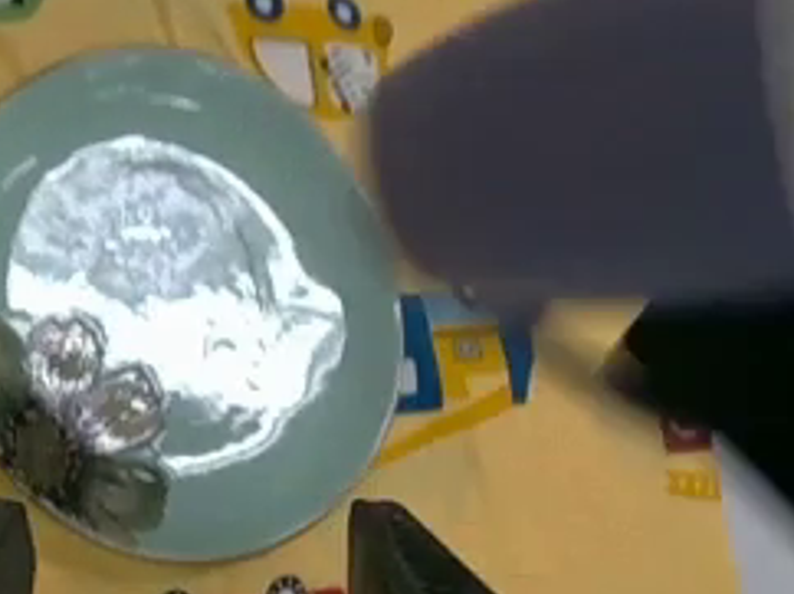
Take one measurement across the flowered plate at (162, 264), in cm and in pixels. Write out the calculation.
Real size ~ 19.3 cm
Edges: (165, 50), (165, 556)
Apparent size = 556 - 50 = 506 px
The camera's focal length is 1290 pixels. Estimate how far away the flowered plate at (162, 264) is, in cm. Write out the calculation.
Depth = focal length * real size / apparent size = 1290 * 19.3 / 506 = 49.2 cm
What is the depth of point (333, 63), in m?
0.557
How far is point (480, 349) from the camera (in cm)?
57.2
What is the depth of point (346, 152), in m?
0.552
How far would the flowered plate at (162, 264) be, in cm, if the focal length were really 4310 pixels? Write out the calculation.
Depth = focal length * real size / apparent size = 4310 * 19.3 / 506 = 164.4 cm
